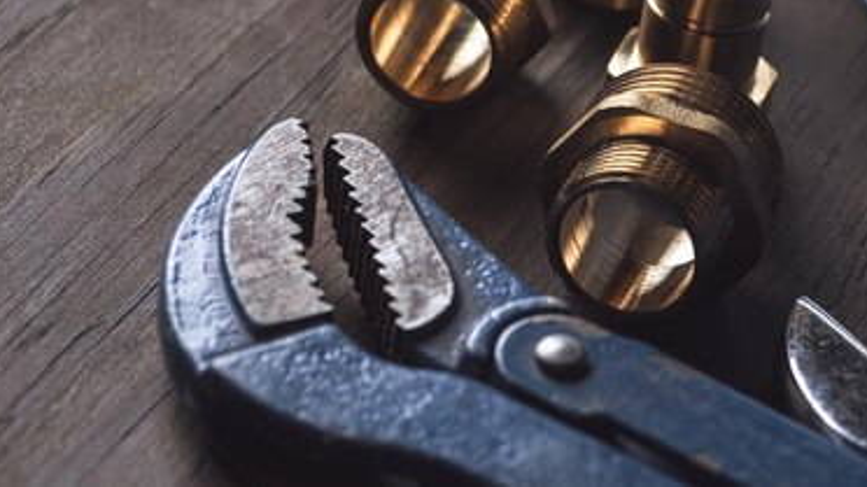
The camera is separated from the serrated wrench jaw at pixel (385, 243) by 13.6 inches.
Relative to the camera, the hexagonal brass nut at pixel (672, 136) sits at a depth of 13.9 inches.
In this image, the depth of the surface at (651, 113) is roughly 14.0 inches.
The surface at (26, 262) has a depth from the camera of 14.2 inches.
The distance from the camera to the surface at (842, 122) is 15.7 inches.
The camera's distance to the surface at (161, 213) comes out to 14.6 inches.
